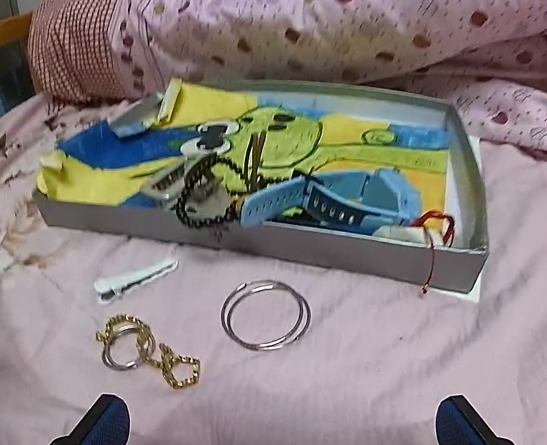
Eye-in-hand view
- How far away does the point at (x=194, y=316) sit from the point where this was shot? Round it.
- Measured from the camera, the point at (x=194, y=316) is 20 cm away.
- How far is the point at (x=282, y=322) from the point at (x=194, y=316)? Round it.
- Straight-line distance, the point at (x=282, y=322) to the point at (x=194, y=316): 5 cm.
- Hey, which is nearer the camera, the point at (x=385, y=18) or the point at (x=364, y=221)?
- Between the point at (x=385, y=18) and the point at (x=364, y=221), the lens is nearest to the point at (x=364, y=221).
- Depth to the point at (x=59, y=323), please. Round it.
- The range from the camera to the point at (x=59, y=323) is 19 cm.
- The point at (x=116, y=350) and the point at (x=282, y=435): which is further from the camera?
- Measured from the camera, the farther of the point at (x=116, y=350) and the point at (x=282, y=435) is the point at (x=116, y=350).
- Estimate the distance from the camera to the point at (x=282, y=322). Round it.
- The z-distance from the camera to the point at (x=282, y=322) is 19 cm.
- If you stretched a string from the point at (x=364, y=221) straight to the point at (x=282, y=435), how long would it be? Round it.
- A string stretched from the point at (x=364, y=221) to the point at (x=282, y=435) would measure 12 cm.
